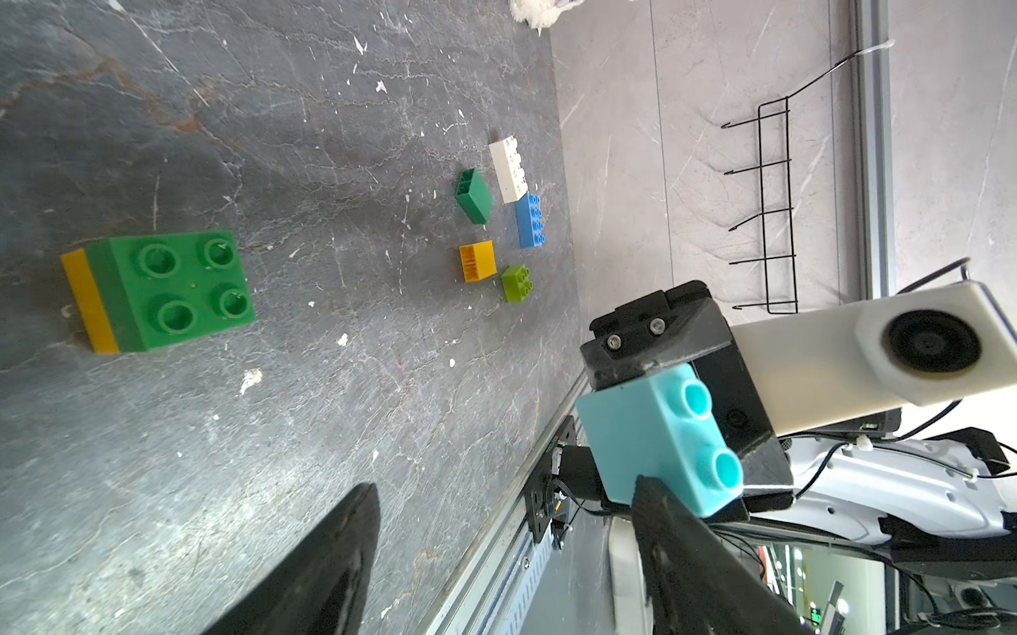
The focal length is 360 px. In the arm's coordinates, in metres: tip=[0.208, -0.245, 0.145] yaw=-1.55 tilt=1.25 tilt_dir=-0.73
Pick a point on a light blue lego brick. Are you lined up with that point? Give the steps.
Light blue lego brick: pixel (648, 419)
Spot straight below the gripper: (227, 473)
Gap right in the image ≈ 0.007 m
Gap up in the image ≈ 0.020 m
Image right, in the arm's axes = (cos(yaw), sin(yaw)) = (cos(-1.55), sin(-1.55)) = (0.021, -1.000)
Image up, in the arm's axes = (-sin(yaw), cos(yaw)) = (1.000, 0.021)
Move = gap right × image right + gap up × image up = 0.007 × (0.021, -1.000) + 0.020 × (1.000, 0.021) = (0.020, -0.007) m
New position = tip + move = (0.208, -0.245) + (0.020, -0.007) = (0.228, -0.252) m
Distance to move = √(0.020² + (-0.007)²) = 0.021 m
Lined up (within 0.02 m)? 0.021 ≥ 0.02, so no
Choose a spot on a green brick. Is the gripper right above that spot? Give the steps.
Green brick: pixel (171, 283)
Spot straight below the gripper: (227, 473)
Gap right in the image ≈ -0.049 m
Gap up in the image ≈ 0.057 m
Image right, in the arm's axes = (cos(yaw), sin(yaw)) = (cos(-1.55), sin(-1.55)) = (0.021, -1.000)
Image up, in the arm's axes = (-sin(yaw), cos(yaw)) = (1.000, 0.021)
Move = gap right × image right + gap up × image up = -0.049 × (0.021, -1.000) + 0.057 × (1.000, 0.021) = (0.056, 0.050) m
New position = tip + move = (0.208, -0.245) + (0.056, 0.050) = (0.264, -0.195) m
Distance to move = √(0.056² + 0.050²) = 0.075 m
Lined up (within 0.02 m)? 0.075 ≥ 0.02, so no
